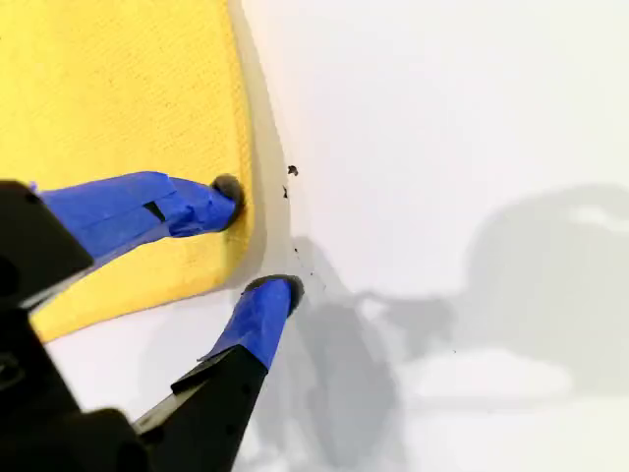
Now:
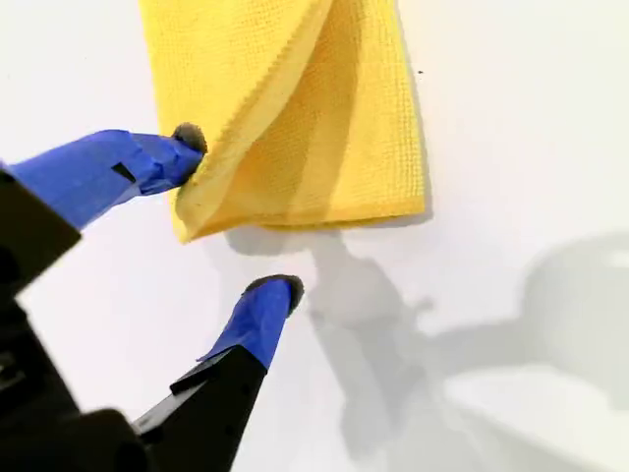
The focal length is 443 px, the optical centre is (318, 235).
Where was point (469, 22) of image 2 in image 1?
out of view
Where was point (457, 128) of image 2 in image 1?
out of view
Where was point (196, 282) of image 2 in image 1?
out of view
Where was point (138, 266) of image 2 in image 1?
out of view
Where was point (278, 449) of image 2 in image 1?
out of view
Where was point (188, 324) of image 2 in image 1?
out of view
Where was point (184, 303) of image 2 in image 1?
out of view
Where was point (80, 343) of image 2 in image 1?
out of view
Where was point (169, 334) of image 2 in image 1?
out of view
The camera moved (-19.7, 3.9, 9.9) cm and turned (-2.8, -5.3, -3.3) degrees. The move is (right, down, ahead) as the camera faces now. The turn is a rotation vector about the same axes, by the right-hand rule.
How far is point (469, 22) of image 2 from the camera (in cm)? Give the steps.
Match in image 1: out of view, so can't triangulate
Estimated depth ≈ 12.8 cm
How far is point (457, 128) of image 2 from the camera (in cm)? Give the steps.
Match in image 1: out of view, so can't triangulate
Estimated depth ≈ 13.8 cm
